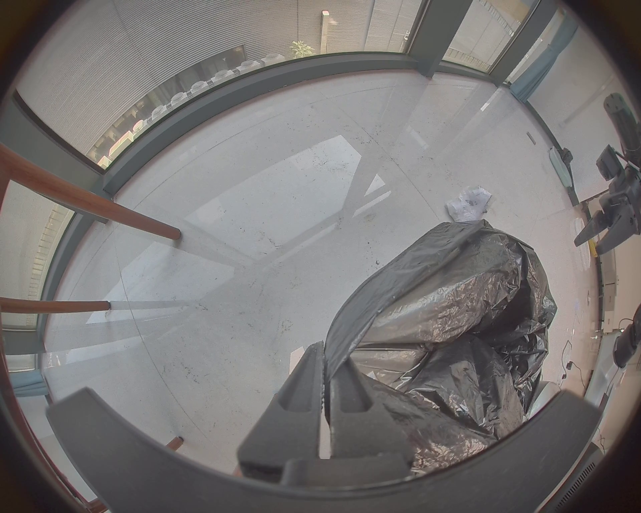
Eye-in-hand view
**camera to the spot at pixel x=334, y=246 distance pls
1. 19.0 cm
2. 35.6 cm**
2. 35.6 cm

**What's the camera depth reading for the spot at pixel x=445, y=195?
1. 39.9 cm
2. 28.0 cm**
1. 39.9 cm

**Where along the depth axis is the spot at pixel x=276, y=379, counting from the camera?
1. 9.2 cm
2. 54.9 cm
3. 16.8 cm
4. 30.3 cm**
4. 30.3 cm

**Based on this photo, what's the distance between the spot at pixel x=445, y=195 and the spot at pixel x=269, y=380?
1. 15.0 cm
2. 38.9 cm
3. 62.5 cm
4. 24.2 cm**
3. 62.5 cm

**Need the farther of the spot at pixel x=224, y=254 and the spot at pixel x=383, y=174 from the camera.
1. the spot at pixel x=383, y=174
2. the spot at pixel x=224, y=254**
1. the spot at pixel x=383, y=174

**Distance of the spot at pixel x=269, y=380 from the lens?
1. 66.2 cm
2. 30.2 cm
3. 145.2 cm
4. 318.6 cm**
2. 30.2 cm

